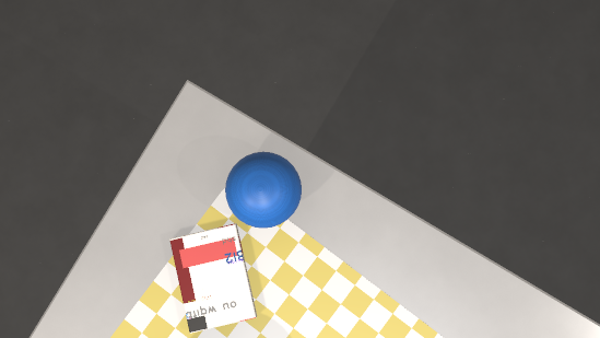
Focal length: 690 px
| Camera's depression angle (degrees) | 87 |
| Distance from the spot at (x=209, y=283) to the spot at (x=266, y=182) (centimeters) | 12 |
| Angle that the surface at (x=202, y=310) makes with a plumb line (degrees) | 90 |
